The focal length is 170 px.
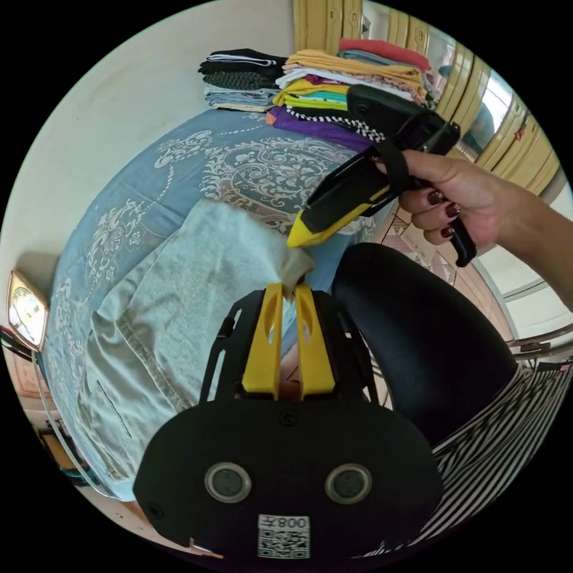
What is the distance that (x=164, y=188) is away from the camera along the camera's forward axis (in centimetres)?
51.2

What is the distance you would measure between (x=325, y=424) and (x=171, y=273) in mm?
458

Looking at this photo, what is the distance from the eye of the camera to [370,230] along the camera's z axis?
491mm

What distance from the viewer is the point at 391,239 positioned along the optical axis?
55.68 inches

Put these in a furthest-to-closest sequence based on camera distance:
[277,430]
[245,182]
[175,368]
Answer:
[245,182] > [175,368] > [277,430]

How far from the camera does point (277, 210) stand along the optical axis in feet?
1.47

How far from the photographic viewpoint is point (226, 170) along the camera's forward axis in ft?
1.68

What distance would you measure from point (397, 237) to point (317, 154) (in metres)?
1.32

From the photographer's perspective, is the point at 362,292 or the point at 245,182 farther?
the point at 245,182

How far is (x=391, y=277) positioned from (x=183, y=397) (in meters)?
0.54

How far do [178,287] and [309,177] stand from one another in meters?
0.52

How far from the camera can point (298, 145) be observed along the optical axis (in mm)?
548

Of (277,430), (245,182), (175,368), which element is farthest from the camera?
(245,182)

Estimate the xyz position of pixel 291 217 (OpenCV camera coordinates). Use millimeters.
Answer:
(7, -208, 440)

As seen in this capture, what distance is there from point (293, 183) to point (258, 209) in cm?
15.6

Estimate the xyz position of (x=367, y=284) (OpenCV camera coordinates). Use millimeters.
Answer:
(168, -17, 337)

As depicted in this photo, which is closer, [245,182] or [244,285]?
[244,285]

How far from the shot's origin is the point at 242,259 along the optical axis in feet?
1.24

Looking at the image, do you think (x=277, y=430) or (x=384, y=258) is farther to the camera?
(x=384, y=258)

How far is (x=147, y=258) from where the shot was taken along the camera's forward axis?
0.38 meters

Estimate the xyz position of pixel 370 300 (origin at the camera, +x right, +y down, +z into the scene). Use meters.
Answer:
(0.169, 0.017, 0.322)

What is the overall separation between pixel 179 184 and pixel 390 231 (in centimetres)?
173.6

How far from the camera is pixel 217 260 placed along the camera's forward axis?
0.38m
